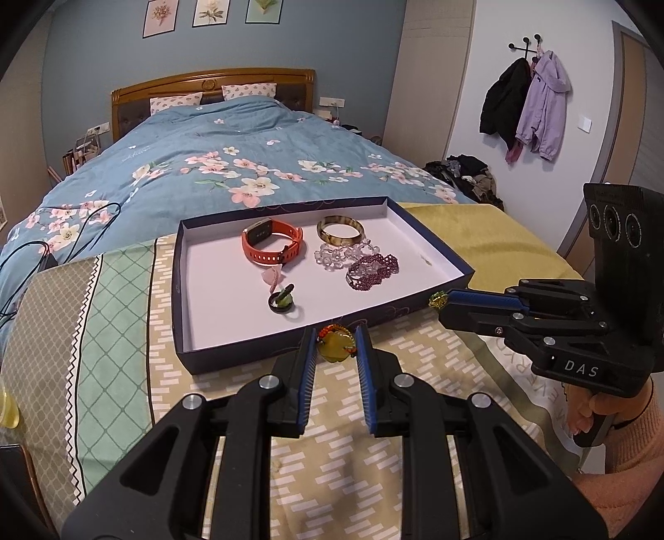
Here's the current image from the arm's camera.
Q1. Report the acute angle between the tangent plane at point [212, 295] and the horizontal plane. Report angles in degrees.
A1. 0

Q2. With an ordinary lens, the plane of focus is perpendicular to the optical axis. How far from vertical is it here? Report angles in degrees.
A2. 40

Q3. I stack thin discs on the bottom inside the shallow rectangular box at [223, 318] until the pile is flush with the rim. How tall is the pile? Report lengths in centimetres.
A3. 3

